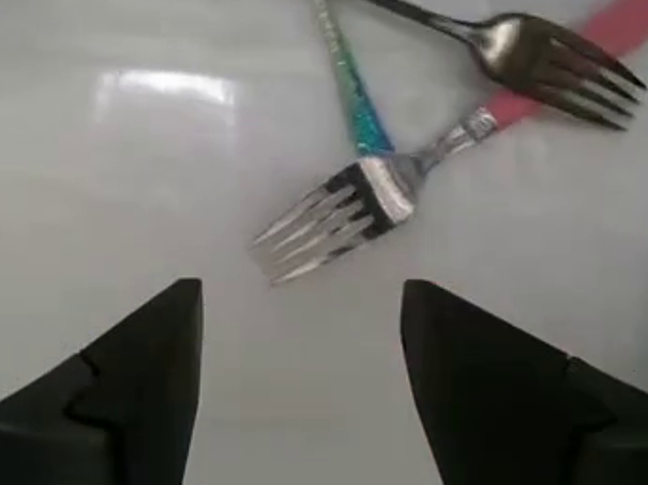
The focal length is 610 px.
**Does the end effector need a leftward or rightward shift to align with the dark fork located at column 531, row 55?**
right

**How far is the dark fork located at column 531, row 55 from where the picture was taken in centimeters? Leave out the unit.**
22.2

